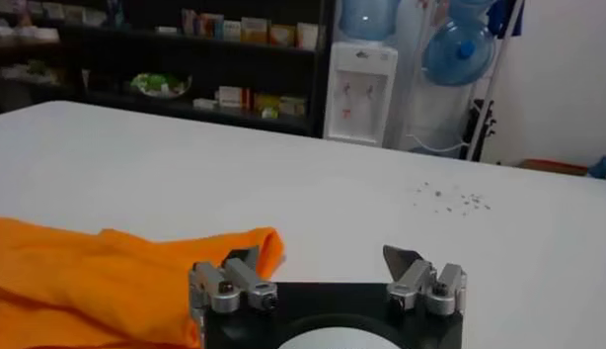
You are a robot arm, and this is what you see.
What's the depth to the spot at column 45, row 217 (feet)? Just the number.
1.3
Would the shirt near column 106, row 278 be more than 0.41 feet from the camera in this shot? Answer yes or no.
Yes
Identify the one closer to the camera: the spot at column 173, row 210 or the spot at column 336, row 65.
spot at column 173, row 210
